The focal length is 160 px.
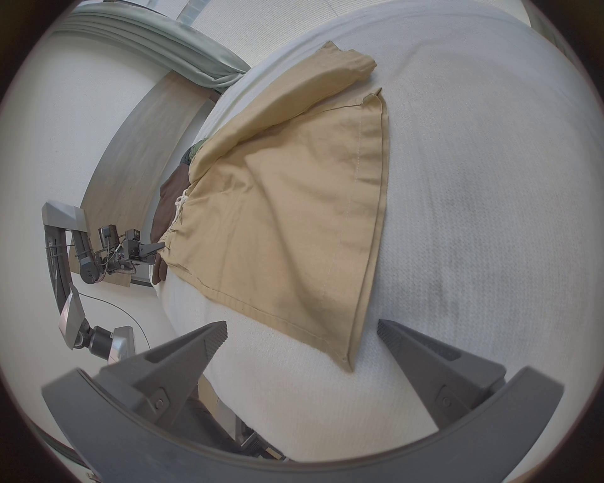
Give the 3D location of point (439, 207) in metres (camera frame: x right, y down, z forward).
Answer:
(0.084, -0.022, 0.080)

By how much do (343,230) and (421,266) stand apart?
0.057 m

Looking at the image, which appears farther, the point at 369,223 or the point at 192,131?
the point at 192,131

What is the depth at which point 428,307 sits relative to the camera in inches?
2.86

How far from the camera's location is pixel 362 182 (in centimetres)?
11.6

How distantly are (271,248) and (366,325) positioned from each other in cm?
10.6

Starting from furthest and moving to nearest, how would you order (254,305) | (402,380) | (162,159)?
(162,159) > (254,305) > (402,380)

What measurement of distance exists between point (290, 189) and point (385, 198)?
0.088 meters

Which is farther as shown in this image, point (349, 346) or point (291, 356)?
point (291, 356)

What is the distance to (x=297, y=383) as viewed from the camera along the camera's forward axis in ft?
0.342

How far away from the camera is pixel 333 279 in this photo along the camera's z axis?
104 mm

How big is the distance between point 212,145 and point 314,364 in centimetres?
34.0

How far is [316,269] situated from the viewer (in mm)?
112

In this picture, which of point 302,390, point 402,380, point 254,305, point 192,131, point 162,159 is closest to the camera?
point 402,380

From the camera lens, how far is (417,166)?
0.092 m

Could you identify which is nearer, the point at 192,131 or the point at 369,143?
the point at 369,143

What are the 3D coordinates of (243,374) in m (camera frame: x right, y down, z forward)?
(-0.061, 0.140, 0.138)

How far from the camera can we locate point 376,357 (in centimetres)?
8.1

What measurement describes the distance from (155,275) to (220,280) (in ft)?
1.426

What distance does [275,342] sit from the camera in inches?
4.97

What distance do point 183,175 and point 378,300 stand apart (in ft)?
2.004

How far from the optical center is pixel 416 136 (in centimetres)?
9.5

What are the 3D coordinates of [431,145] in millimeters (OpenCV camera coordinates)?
(94, -70, 87)
